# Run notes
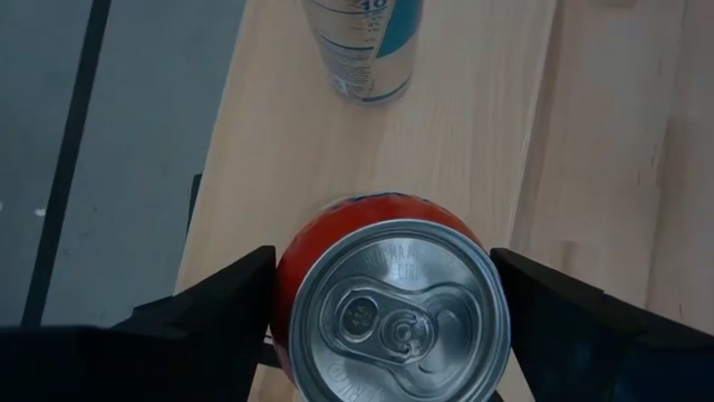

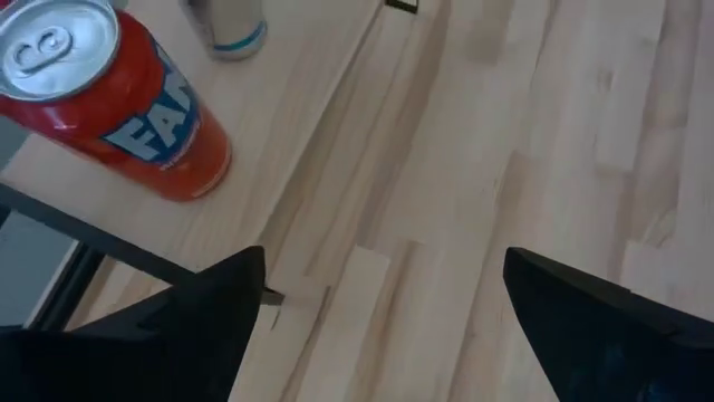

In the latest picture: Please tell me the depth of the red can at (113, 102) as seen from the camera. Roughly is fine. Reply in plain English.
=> 145 millimeters.
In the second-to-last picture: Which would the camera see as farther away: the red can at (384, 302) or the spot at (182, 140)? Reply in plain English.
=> I'd go with the spot at (182, 140).
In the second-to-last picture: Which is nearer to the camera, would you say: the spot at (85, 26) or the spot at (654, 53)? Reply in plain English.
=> The spot at (654, 53), I think.
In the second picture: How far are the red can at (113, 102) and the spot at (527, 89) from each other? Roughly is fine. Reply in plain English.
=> 431 millimeters or so.
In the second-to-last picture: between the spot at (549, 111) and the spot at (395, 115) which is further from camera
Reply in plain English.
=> Probably the spot at (549, 111).
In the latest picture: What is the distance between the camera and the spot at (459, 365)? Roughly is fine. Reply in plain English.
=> Roughly 352 millimeters from the viewpoint.
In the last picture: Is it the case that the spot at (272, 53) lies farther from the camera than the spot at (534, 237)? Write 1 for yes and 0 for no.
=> 0
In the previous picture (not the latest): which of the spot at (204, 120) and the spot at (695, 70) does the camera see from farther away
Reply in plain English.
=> The spot at (204, 120) sits farther back.
